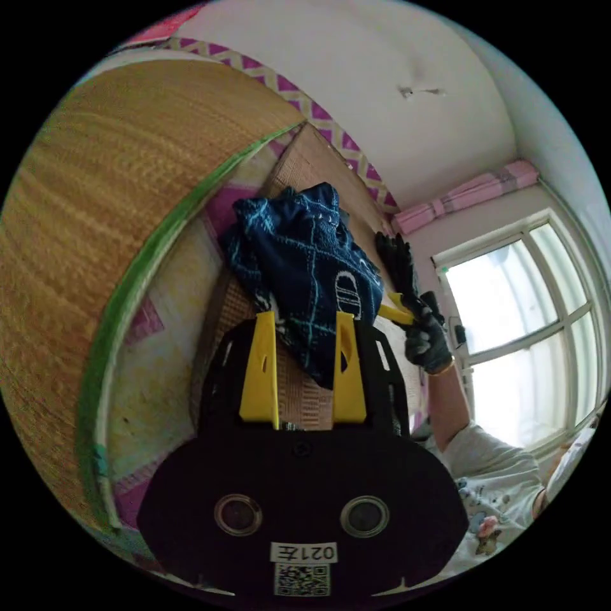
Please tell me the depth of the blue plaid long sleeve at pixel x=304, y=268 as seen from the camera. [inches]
9.4 in or so.
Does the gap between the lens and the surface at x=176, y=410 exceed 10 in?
Nope
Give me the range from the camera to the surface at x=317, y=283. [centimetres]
Roughly 24.1 cm.
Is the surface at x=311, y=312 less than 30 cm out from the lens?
Yep
